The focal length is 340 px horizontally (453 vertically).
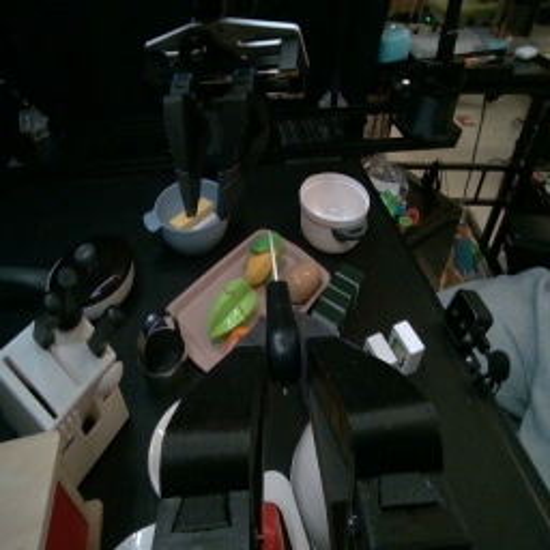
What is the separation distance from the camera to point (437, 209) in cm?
97.0

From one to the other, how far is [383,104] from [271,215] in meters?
0.493

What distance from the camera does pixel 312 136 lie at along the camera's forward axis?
0.790m

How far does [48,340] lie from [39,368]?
0.059 feet

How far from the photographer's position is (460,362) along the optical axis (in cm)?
41.6

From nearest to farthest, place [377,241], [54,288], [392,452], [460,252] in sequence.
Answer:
[392,452] → [54,288] → [377,241] → [460,252]

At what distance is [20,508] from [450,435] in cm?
38.5

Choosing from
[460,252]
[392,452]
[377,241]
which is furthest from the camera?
[460,252]

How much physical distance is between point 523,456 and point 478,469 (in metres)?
0.051

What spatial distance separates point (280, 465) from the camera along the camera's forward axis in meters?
0.341

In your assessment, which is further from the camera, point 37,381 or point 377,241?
point 377,241

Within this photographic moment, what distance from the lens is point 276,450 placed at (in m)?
0.350

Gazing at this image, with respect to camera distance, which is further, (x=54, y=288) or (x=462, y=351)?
(x=462, y=351)

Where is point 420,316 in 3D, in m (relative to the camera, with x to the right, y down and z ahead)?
(0.196, 0.040, 0.459)

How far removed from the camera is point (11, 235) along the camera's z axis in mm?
552

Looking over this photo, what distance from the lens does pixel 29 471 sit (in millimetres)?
236

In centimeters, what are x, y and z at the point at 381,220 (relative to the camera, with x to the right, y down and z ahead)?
(18.3, -7.5, 58.7)

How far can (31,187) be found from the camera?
0.633 meters

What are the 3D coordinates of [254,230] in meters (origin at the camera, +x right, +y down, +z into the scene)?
(-0.036, -0.059, 0.563)

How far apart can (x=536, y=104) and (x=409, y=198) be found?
34.80 inches

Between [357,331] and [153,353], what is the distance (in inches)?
9.97

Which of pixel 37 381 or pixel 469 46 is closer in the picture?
pixel 37 381

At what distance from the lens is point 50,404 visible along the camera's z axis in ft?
0.863
